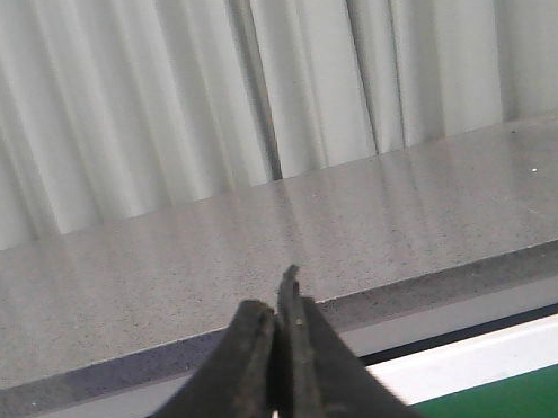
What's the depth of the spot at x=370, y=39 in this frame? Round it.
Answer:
About 117 cm.
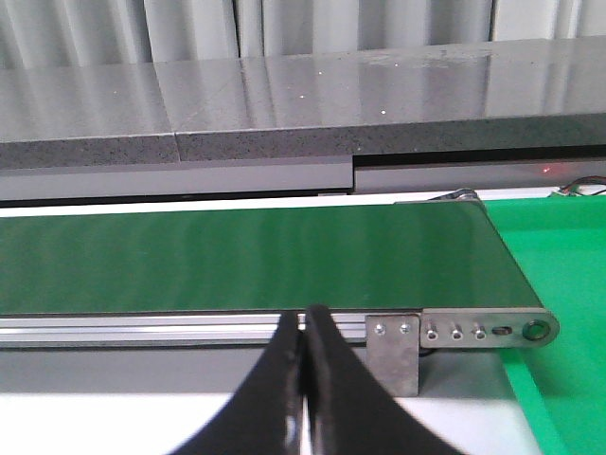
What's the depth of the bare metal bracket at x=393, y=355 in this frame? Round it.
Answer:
About 31 cm.
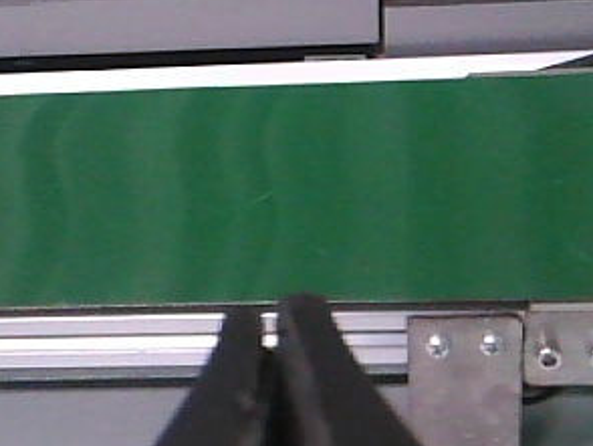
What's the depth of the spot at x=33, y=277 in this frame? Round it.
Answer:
About 32 cm.
